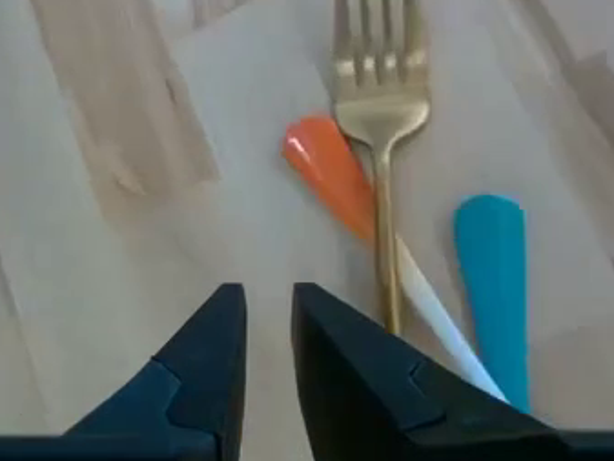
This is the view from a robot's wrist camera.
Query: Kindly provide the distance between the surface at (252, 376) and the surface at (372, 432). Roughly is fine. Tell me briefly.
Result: Estimated: 11cm.
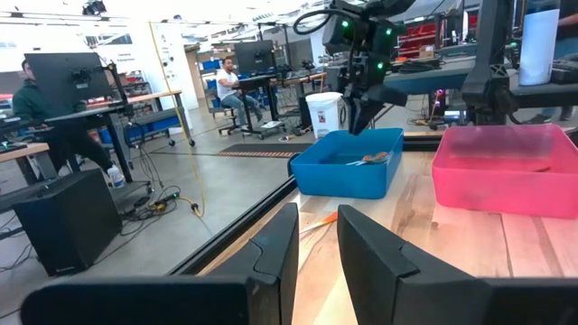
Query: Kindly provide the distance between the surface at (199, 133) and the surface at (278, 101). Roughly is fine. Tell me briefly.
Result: Estimated: 169cm.
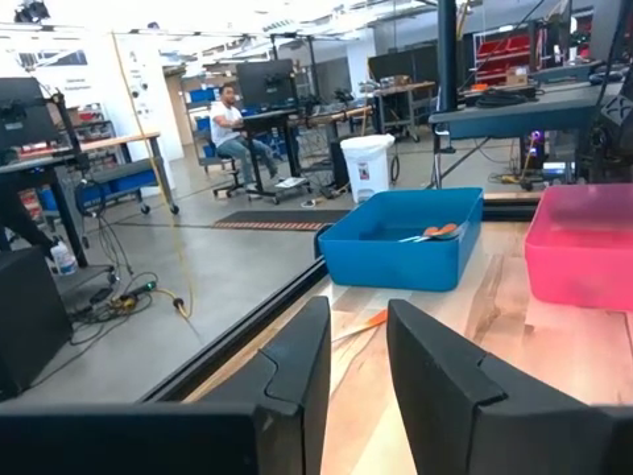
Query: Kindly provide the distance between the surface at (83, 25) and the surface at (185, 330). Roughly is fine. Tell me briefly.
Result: Estimated: 440cm.
